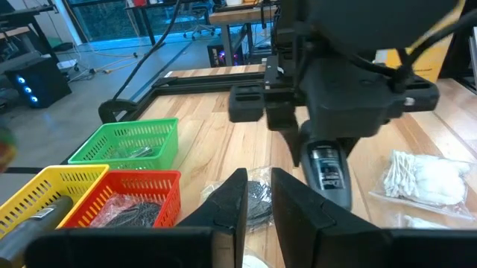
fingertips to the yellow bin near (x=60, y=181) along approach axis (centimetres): 22.3
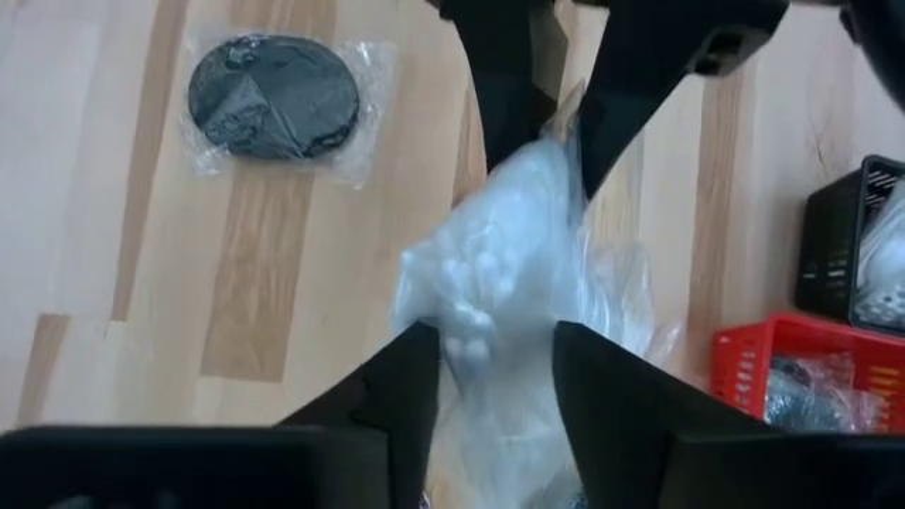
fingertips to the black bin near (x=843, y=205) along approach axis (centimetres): 19.9
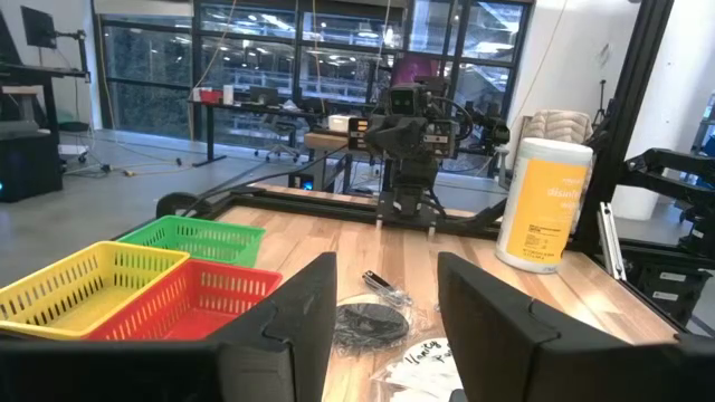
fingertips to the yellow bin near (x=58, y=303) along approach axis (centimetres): 20.6
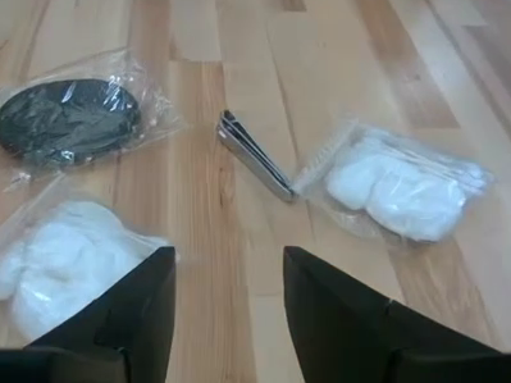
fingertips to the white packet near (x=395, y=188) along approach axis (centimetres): 13.9
